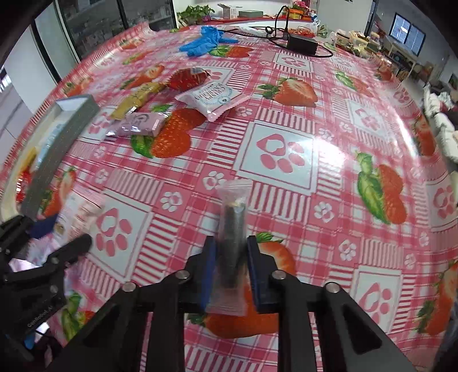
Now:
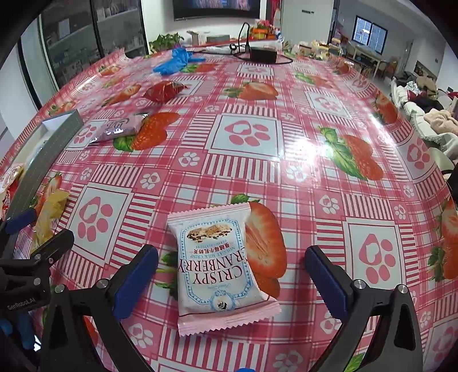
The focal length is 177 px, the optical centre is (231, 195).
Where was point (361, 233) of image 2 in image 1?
[367, 282]
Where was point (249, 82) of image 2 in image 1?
[286, 79]
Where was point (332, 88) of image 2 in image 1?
[373, 98]
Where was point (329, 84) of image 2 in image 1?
[370, 91]
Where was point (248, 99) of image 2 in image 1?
[285, 103]
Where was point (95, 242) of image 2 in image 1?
[114, 258]
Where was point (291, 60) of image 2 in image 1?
[331, 54]
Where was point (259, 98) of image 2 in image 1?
[297, 103]
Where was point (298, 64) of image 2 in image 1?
[339, 60]
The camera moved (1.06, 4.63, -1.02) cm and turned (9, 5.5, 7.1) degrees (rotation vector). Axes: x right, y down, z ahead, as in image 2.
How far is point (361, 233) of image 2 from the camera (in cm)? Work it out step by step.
In image 1: (367, 282)
Lens distortion: too large to triangulate
Depth ≈ 11.6 cm
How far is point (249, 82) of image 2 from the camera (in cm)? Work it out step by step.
In image 1: (286, 79)
Lens distortion: too large to triangulate
Depth ≈ 25.7 cm
